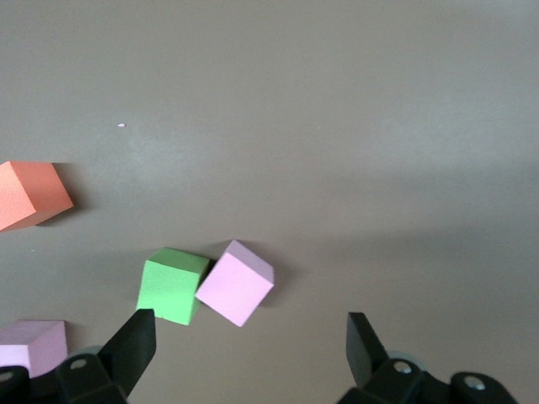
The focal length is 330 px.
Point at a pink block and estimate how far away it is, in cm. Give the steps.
Location: (236, 282)
Opposite edges: (218, 312), (257, 256)
Apparent size = sqrt((257 - 218)^2 + (312 - 256)^2) = 68 px
Actual size: about 7.5 cm
Depth = focal length * actual size / apparent size = 330 * 7.5 / 68 = 36.4 cm
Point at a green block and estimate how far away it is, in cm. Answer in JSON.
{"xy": [173, 284], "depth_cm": 34.7}
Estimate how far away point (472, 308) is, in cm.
40.2
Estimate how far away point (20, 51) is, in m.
0.38
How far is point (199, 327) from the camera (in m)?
0.41
